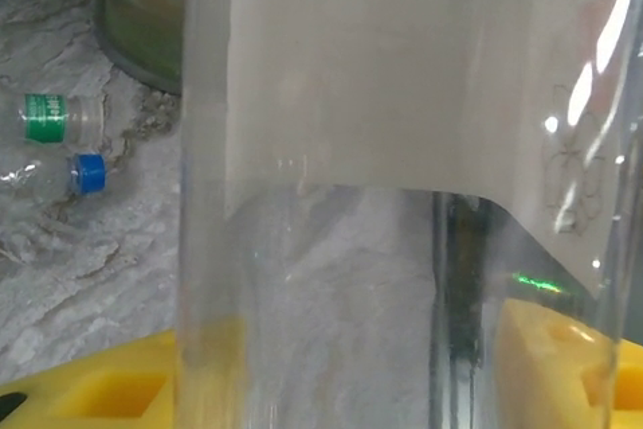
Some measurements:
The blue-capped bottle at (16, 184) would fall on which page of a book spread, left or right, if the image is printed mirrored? Right.
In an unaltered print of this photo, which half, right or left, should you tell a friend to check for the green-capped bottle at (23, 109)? Left.
